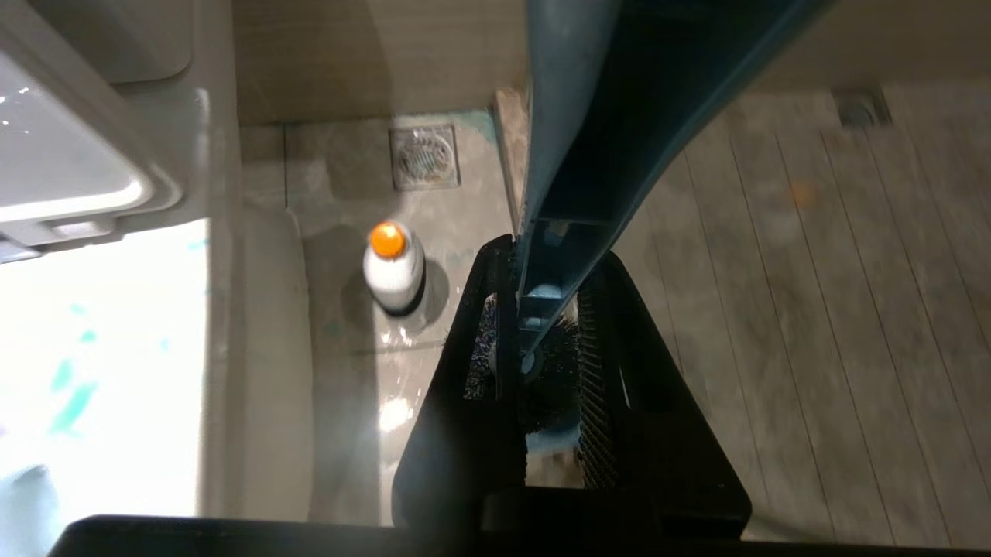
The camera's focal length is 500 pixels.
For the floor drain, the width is 3.8 inches.
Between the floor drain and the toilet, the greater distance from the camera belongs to the floor drain.
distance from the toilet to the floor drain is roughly 21.2 inches
